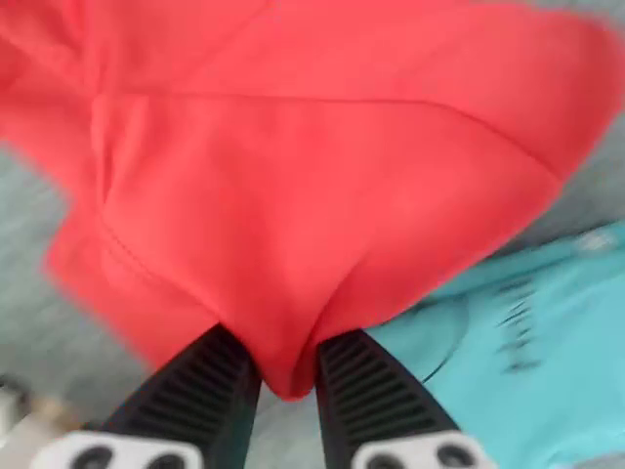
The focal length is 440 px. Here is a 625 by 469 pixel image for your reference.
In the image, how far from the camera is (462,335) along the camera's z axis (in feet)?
0.705

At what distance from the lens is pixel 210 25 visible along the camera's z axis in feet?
0.577

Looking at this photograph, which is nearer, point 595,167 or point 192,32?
point 192,32

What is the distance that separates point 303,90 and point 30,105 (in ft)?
0.367

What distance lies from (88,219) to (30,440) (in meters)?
0.140

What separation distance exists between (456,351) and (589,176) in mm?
114

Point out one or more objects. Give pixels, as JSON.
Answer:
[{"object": "red shirt", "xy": [292, 214]}]

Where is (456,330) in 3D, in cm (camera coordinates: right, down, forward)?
(7.1, 4.8, 21.4)

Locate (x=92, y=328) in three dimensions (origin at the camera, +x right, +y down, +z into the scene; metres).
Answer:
(-0.115, 0.052, 0.235)

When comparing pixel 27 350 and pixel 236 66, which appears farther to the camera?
pixel 27 350

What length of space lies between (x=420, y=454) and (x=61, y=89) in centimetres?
18.7

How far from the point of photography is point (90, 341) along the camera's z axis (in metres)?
0.237

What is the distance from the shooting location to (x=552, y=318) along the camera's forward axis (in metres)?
0.214

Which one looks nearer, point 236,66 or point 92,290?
point 236,66

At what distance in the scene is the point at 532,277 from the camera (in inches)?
8.42

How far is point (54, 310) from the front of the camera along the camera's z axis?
230mm

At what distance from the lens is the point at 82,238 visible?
204 millimetres

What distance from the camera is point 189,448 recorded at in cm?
7.3
